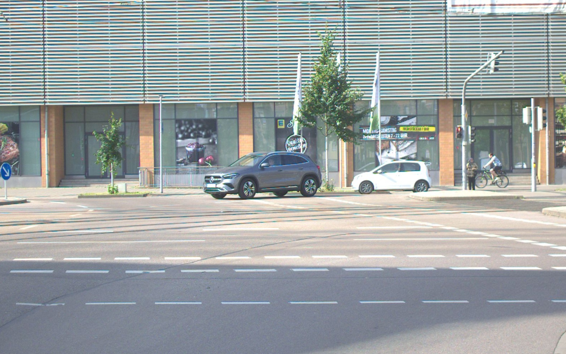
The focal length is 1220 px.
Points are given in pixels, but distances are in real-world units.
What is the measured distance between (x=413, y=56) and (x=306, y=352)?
2198 inches

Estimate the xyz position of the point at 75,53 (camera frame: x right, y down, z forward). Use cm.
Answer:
(-1111, -658, 6524)

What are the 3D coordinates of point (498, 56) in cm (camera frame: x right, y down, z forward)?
(1138, -631, 6409)

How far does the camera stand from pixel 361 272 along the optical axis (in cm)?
1518

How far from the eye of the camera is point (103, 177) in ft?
219

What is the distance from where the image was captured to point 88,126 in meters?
68.0

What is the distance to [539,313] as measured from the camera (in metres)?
11.7

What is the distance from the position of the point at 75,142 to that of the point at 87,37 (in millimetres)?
6147

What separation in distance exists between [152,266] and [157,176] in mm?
49952

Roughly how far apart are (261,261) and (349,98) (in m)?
40.0

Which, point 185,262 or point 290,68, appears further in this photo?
point 290,68

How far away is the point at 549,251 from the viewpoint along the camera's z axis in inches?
711

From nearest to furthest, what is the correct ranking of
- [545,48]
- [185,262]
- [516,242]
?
[185,262] → [516,242] → [545,48]

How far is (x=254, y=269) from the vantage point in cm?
1546

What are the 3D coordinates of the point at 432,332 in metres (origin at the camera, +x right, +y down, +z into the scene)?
(1.30, 1.34, 10.55)

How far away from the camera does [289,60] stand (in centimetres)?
6466

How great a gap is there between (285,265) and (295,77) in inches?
1932

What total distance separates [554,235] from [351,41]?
44.3 m

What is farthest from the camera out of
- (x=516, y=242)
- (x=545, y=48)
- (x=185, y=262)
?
(x=545, y=48)

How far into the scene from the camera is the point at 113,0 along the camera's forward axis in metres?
65.3

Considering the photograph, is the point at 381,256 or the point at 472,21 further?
the point at 472,21

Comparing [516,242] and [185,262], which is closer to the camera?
[185,262]

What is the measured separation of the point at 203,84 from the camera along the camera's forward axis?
65.0 m
